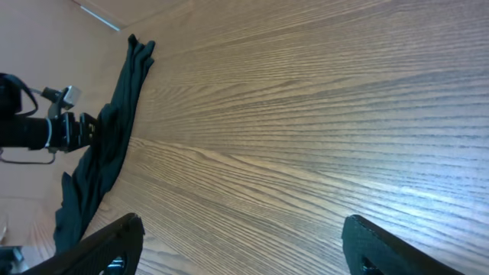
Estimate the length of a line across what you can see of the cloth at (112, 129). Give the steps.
True size ≈ 58.2 cm
Edges: (56, 247), (154, 42)
Size in the image = √((154 − 56)² + (247 − 42)²) = 227 px
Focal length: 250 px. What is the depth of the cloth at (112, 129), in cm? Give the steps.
Distance = focal length × true size / size in the image = 250 × 58.2 / 227 = 64.1 cm
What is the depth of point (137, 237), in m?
0.090
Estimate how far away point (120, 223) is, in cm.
8.0
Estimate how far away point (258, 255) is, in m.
0.295
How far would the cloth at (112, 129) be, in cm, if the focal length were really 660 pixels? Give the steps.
Distance = focal length × true size / size in the image = 660 × 58.2 / 227 = 169.2 cm
